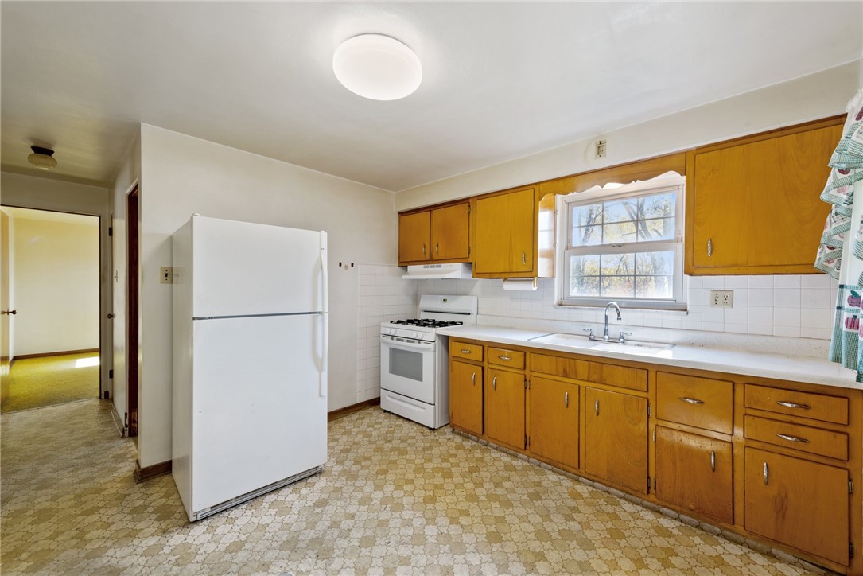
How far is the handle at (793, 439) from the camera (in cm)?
155.1
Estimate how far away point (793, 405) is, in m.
1.54
